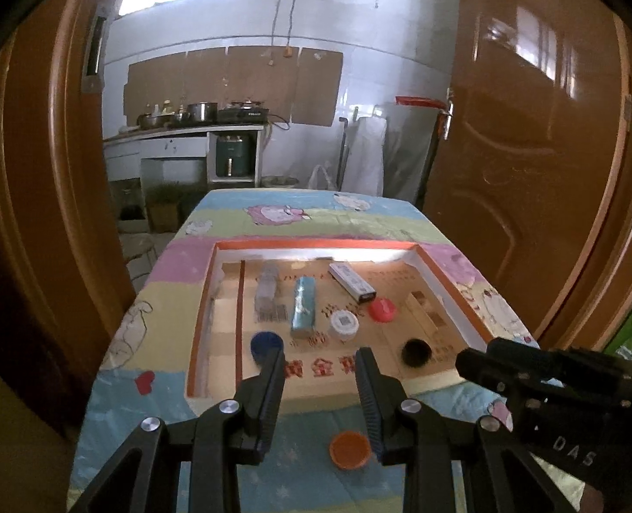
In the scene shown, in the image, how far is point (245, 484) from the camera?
0.422ft

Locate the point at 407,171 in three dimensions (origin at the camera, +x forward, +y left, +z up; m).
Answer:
(1.520, -0.554, 0.535)

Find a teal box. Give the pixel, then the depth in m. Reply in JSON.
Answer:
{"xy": [304, 304], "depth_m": 0.270}

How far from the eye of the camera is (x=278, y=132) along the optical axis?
6.350 ft

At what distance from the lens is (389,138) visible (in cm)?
188.0

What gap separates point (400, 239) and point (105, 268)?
46.8 cm

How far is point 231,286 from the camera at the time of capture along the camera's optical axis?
0.30m

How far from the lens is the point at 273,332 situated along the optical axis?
0.771 feet

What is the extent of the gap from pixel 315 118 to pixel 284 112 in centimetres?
24.3

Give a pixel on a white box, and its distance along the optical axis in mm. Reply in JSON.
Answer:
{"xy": [351, 280], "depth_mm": 319}

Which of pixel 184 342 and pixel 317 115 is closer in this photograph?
pixel 184 342

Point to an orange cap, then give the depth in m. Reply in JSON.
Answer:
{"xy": [349, 450], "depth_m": 0.152}

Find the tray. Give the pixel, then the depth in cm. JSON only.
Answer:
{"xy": [392, 336], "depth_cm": 26.5}

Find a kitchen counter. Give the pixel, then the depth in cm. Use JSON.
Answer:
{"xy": [185, 132], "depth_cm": 138.3}

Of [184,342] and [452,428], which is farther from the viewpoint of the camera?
[184,342]

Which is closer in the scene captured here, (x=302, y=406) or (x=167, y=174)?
(x=302, y=406)

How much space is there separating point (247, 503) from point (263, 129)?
1.71m

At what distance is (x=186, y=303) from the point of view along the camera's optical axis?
10.85 inches

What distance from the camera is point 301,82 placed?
1763mm

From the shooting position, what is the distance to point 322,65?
170.6 cm

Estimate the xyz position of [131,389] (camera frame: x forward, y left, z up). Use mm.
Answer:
(172, 165, -111)

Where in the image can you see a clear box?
(267,287)

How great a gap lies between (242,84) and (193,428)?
2.22m
